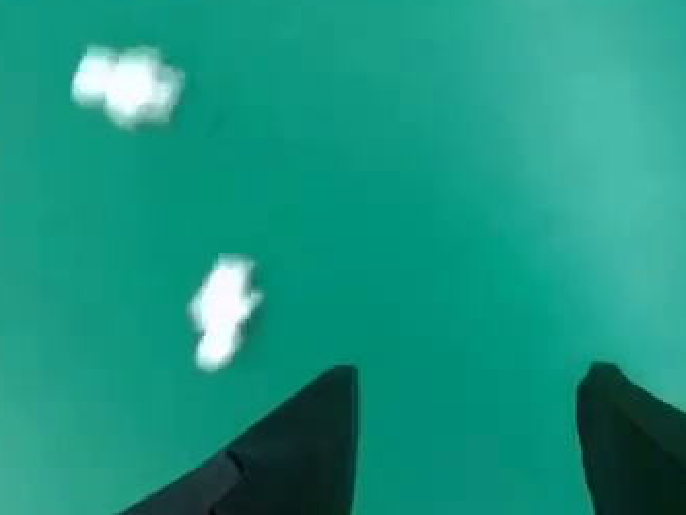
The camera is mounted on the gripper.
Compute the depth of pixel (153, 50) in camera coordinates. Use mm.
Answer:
Close to 256 mm.
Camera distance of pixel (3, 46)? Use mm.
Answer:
Roughly 269 mm from the viewpoint.
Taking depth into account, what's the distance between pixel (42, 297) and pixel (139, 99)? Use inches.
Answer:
3.3 in or so.
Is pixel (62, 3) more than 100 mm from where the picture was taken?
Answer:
yes
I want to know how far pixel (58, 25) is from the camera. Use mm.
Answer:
Roughly 264 mm from the viewpoint.
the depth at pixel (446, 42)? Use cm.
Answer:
About 23.4 cm from the camera.
